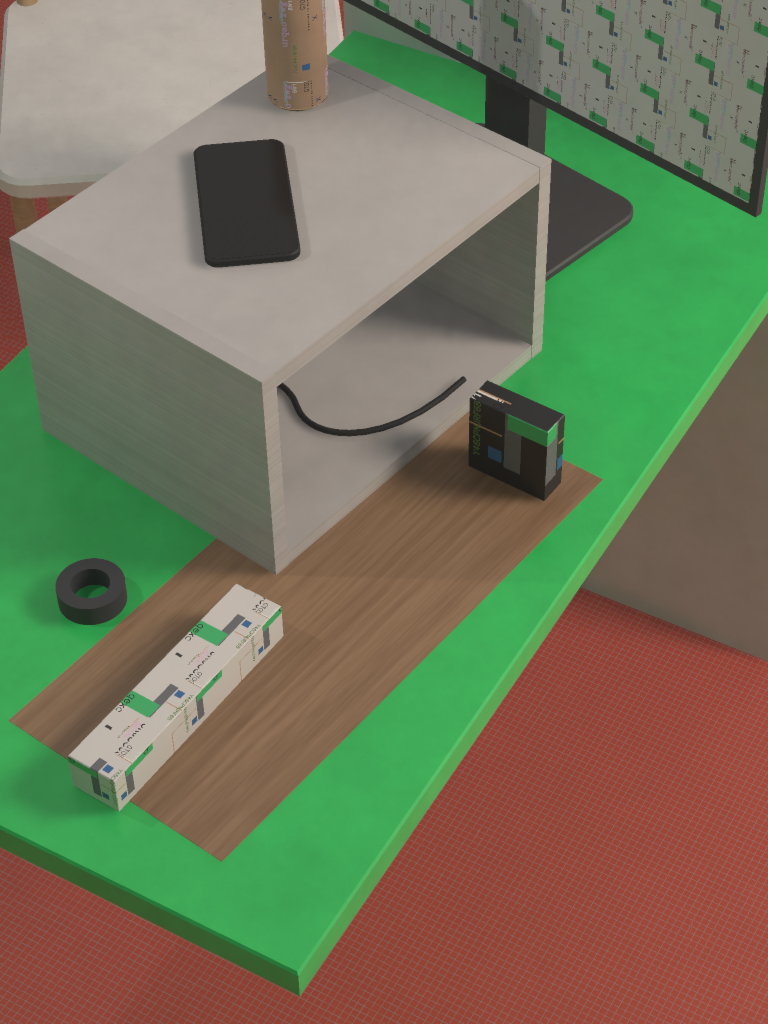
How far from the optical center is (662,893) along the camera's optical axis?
238.6 centimetres

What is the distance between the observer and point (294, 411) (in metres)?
1.863

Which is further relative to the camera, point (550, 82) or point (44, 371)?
point (550, 82)

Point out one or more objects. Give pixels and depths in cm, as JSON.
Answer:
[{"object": "box", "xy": [516, 440], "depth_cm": 177.5}]

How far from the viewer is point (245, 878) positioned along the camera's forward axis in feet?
5.054

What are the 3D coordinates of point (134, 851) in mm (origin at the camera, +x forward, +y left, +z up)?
(1559, 181, -246)

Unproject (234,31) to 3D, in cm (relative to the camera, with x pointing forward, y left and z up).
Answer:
(278.2, 19.4, 62.2)

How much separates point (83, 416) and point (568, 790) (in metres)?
0.915

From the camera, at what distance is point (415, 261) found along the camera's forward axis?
1.697 m

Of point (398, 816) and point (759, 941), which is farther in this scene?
point (759, 941)

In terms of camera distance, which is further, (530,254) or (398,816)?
(530,254)

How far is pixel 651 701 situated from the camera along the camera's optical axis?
8.461ft

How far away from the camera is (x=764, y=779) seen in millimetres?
2494

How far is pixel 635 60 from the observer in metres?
1.842

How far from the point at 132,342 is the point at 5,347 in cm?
140.8

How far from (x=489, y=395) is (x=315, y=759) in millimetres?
355

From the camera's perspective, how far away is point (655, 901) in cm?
237.8

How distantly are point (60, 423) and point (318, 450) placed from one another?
224mm
